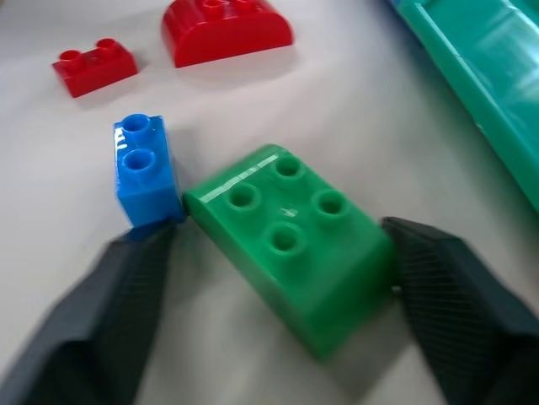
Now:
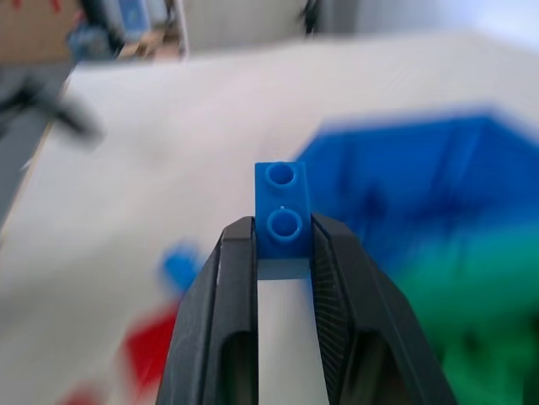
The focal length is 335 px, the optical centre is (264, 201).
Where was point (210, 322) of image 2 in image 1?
on the gripper
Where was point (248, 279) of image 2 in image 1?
on the gripper
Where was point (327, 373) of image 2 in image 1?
on the gripper
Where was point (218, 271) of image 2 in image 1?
on the gripper
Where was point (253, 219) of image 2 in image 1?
on the gripper
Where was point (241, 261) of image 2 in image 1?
on the gripper
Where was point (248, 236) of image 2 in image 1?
on the gripper
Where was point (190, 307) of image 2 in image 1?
on the gripper
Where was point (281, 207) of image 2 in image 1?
moved
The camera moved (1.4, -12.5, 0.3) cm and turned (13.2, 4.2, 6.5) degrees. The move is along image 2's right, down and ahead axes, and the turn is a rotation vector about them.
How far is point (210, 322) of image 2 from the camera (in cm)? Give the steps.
Match in image 1: it moves with the camera, so can't triangulate
Estimated depth ≈ 5.9 cm
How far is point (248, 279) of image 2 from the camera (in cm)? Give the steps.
Match in image 1: it moves with the camera, so can't triangulate
Estimated depth ≈ 6.6 cm
